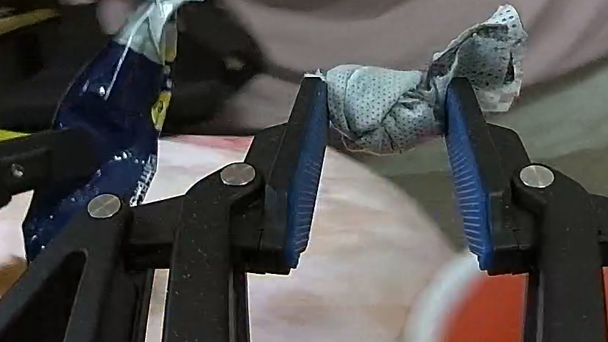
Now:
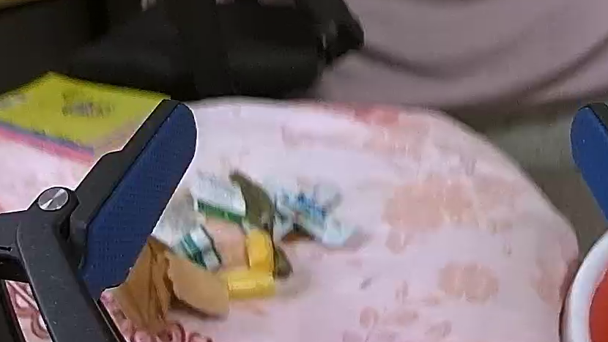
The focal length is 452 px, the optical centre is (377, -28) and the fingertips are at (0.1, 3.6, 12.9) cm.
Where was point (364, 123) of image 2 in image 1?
[230, 151]
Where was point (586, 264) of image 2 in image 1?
[435, 290]
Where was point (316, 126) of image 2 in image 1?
[188, 159]
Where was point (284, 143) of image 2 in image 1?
[162, 178]
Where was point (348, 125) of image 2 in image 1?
[212, 155]
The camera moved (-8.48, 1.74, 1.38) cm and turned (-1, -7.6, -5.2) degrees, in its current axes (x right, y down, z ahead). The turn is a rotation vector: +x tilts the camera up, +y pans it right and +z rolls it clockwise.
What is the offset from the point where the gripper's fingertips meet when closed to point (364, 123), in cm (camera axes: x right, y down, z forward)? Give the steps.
Match in image 1: (230, 151)
Lens distortion: too large to triangulate
Depth: about 37.7 cm
Right of the camera: about -1.1 cm
Down from the camera: about 13.1 cm
From the fingertips = (right, down, depth) - fingertips = (-1.1, 13.1, 37.7) - (0.1, 3.6, 12.9) = (-1.2, 9.5, 24.8) cm
Between the fingers? no
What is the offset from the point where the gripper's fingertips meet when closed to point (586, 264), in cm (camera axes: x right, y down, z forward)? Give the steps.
Match in image 1: (435, 290)
Lens distortion: too large to triangulate
Depth: about 23.9 cm
Right of the camera: about 14.5 cm
Down from the camera: about 20.3 cm
From the fingertips = (right, down, depth) - fingertips = (14.5, 20.3, 23.9) - (0.1, 3.6, 12.9) = (14.4, 16.7, 11.0) cm
Between the fingers? no
